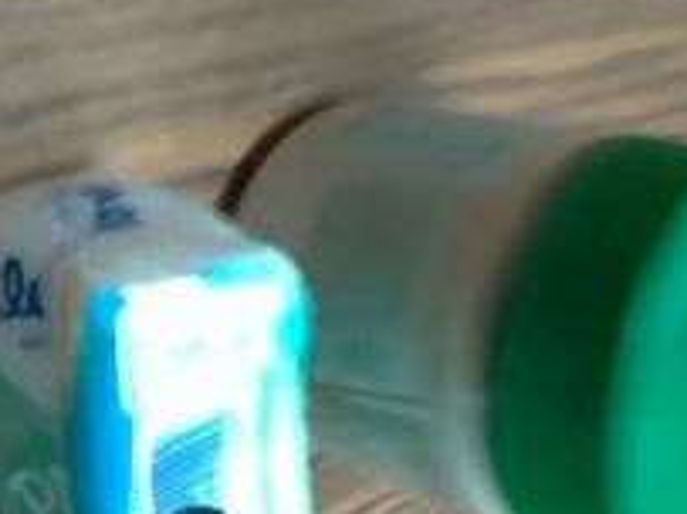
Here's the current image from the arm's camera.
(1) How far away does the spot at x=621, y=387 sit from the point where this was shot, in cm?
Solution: 13.9 centimeters.
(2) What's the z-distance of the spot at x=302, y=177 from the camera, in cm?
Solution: 18.4 centimeters.
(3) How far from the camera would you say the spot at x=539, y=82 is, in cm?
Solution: 25.5 centimeters.
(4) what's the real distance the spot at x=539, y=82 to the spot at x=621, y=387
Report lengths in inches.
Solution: 5.1 inches.
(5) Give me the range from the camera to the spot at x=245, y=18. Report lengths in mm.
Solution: 190 millimeters.
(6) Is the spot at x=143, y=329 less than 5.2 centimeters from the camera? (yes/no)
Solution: No.
